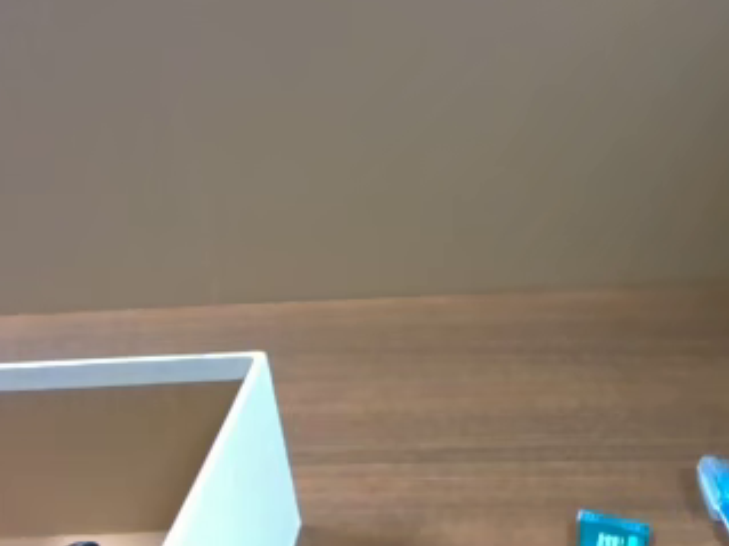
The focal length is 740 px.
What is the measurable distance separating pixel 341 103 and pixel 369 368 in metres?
0.203

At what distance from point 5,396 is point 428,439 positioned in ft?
0.712

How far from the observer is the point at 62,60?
590mm

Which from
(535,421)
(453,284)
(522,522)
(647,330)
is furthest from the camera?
(453,284)

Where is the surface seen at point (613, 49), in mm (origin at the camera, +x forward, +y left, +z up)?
(532, -184, 165)

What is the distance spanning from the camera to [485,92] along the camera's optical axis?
558 mm

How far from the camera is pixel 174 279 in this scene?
65.9 centimetres

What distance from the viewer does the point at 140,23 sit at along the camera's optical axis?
572 millimetres

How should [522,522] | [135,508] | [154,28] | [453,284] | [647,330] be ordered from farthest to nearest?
1. [453,284]
2. [154,28]
3. [647,330]
4. [135,508]
5. [522,522]

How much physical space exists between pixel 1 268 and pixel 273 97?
0.925 ft

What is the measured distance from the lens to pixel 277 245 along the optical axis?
2.077ft

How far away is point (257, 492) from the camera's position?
1.047 ft

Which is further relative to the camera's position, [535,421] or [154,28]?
[154,28]

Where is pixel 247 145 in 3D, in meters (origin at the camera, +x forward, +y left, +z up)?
(0.600, 0.086, 0.098)

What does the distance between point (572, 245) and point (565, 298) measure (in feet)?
0.145

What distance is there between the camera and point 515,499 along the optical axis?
14.83 inches

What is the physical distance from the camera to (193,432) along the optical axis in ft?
1.184

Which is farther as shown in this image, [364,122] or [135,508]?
[364,122]

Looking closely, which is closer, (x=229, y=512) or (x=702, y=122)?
(x=229, y=512)

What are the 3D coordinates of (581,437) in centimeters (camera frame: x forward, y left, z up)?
(41.9, -12.8, -9.7)

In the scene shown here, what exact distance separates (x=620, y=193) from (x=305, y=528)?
0.363 m

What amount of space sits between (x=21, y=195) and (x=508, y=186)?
0.388 m

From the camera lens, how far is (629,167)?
0.566 metres
